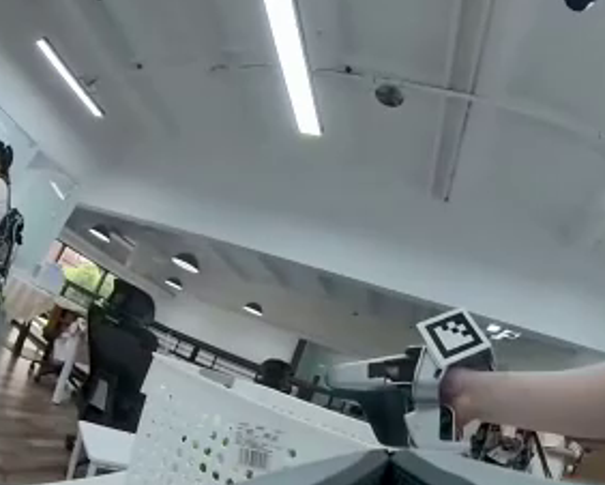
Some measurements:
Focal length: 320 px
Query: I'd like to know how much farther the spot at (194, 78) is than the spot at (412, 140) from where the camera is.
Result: That's about 0.67 m.
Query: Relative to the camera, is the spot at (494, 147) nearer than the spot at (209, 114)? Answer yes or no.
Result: yes
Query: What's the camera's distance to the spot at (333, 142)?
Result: It's 3.85 m away.
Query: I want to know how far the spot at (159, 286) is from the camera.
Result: Around 7.02 m.
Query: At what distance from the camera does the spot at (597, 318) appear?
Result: The camera is 2.42 m from the spot at (597, 318).
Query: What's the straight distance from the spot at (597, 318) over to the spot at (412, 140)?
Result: I'd say 2.78 m.
